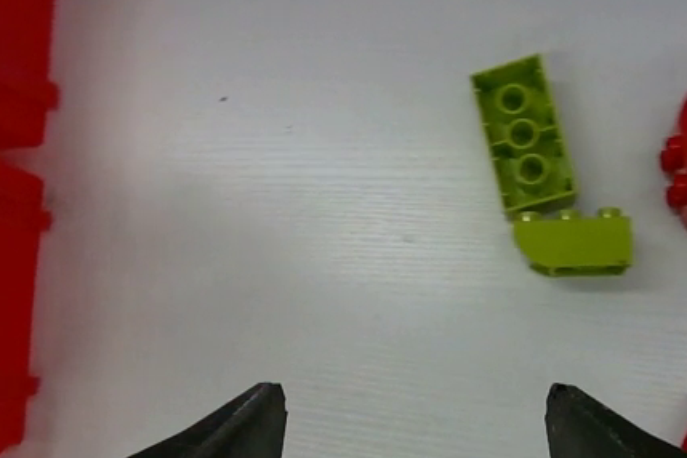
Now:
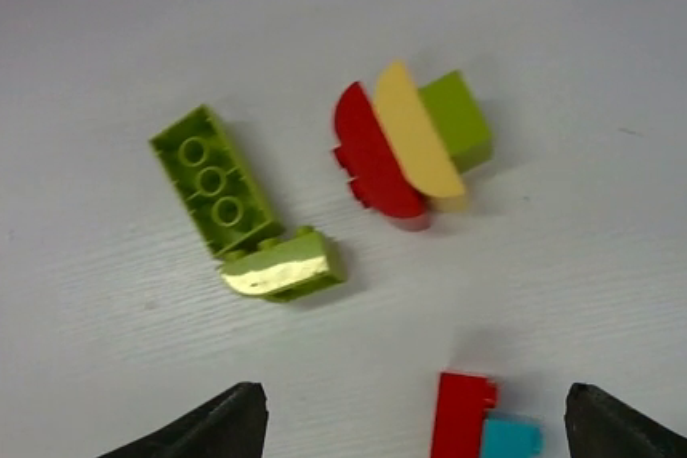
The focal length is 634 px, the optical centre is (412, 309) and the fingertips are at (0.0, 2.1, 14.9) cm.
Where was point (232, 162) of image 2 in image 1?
[550, 121]
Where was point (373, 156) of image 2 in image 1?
out of view
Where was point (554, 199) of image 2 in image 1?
out of view
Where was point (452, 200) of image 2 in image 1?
out of view
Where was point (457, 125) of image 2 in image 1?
out of view
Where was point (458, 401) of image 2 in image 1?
out of view
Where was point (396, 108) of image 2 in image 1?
out of view
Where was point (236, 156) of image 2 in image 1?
[556, 115]
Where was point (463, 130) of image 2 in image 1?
out of view
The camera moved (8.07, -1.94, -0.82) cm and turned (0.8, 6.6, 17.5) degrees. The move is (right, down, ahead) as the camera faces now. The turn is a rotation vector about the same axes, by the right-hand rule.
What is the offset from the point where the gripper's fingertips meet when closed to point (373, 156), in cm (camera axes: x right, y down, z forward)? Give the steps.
In image 1: out of view, so can't triangulate
Estimated depth: about 25.6 cm
Right of the camera = (x - centre x) * depth / focal length = (373 - 412) * 25.6 / 634 = -1.6 cm
Down from the camera = (y - centre y) * depth / focal length = (156 - 309) * 25.6 / 634 = -6.2 cm
Offset = (right, down, depth) - fingertips = (-1.6, -6.2, 25.6) - (0.0, 2.1, 14.9) = (-1.6, -8.3, 10.7) cm
Between the fingers? no
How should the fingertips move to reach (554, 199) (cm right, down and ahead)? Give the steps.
In image 1: out of view, so can't triangulate
Estimated depth: about 27.7 cm
Right of the camera = (x - centre x) * depth / focal length = (554 - 412) * 27.7 / 634 = 6.2 cm
Down from the camera = (y - centre y) * depth / focal length = (199 - 309) * 27.7 / 634 = -4.8 cm
Offset = (right, down, depth) - fingertips = (6.2, -4.8, 27.7) - (0.0, 2.1, 14.9) = (6.2, -6.9, 12.8) cm
Between the fingers? no
